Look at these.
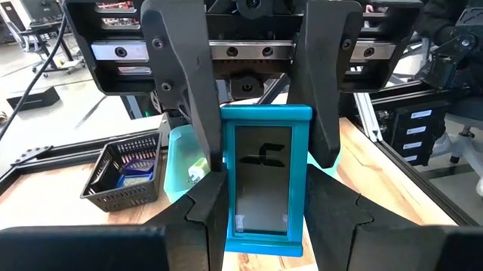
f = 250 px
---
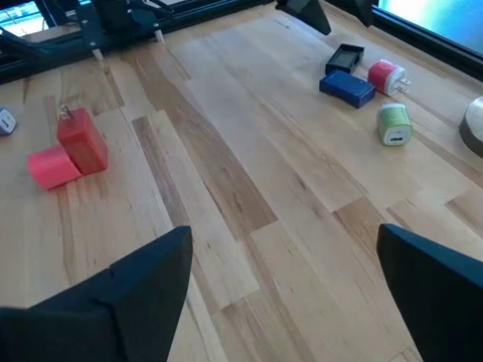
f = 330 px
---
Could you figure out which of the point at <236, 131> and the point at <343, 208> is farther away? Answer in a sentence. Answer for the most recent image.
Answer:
Ranking the point at <236, 131> and the point at <343, 208> by depth, the farther comes out as the point at <236, 131>.
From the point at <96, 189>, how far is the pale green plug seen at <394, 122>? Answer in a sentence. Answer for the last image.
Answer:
The actual distance between the point at <96, 189> and the pale green plug seen at <394, 122> is close to 0.318 metres.
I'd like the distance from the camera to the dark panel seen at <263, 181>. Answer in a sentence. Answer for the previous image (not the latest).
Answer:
The dark panel seen at <263, 181> appears at a camera distance of 0.098 metres.
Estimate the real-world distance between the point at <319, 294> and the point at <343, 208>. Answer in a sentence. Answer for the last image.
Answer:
The distance separating the point at <319, 294> and the point at <343, 208> is roughly 0.085 metres.
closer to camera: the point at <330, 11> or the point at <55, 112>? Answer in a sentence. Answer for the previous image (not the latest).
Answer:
Looking at the point at <330, 11> and the point at <55, 112>, what sits nearer the lens is the point at <330, 11>.
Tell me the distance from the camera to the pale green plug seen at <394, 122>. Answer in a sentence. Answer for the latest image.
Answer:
In camera coordinates, the pale green plug seen at <394, 122> has a depth of 0.320 metres.
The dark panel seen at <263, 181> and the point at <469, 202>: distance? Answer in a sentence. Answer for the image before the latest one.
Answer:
Going straight from the dark panel seen at <263, 181> to the point at <469, 202> covers 1.671 metres.
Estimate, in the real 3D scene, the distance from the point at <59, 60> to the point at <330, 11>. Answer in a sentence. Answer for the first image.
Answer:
In the real scene, the point at <59, 60> and the point at <330, 11> are separated by 5.135 metres, point to point.
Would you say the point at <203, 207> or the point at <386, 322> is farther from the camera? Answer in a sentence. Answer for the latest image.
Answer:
Depth comparison of the point at <203, 207> and the point at <386, 322>: the farther is the point at <203, 207>.
